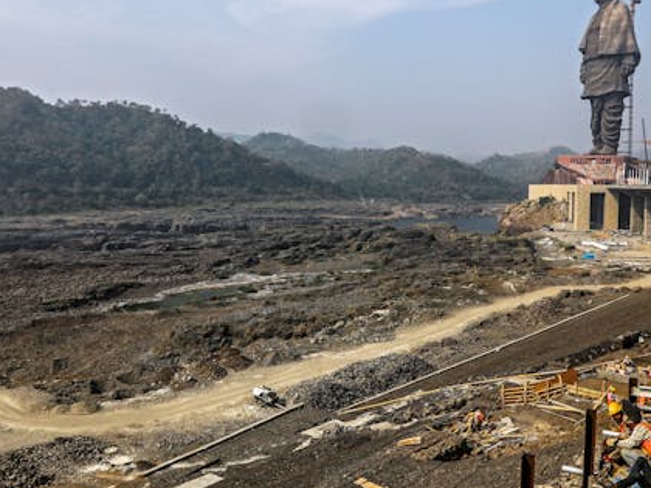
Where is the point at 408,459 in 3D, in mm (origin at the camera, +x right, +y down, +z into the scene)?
(2158, 5638, 16735)

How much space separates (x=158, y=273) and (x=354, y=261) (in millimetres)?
19213

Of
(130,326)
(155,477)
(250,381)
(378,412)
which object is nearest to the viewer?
(155,477)

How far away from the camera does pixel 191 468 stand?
59.4ft

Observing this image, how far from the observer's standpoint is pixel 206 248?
75.0 meters

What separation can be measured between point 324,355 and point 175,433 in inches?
417

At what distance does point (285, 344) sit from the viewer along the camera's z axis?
32.8 metres

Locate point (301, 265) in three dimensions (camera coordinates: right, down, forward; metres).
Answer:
(-2.36, 2.17, 62.77)

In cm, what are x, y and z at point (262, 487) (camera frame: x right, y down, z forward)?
(-161, 625, 1630)

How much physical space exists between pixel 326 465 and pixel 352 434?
2278 mm

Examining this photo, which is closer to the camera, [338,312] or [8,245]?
[338,312]

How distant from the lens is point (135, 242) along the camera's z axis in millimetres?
78082

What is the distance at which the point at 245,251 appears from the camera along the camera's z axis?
69901 millimetres

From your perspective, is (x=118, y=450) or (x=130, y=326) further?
(x=130, y=326)

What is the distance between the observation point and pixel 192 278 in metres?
55.3

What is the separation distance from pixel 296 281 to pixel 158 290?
11075 mm

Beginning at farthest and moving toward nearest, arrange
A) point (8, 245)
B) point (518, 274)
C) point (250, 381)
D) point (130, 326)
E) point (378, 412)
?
point (8, 245)
point (518, 274)
point (130, 326)
point (250, 381)
point (378, 412)

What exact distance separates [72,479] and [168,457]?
2819 mm

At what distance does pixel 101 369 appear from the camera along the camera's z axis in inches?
1153

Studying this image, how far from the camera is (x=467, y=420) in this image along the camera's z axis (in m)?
18.9

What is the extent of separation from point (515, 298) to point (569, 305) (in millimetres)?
5013

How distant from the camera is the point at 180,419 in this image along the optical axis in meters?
22.9

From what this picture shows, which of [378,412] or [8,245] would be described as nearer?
[378,412]
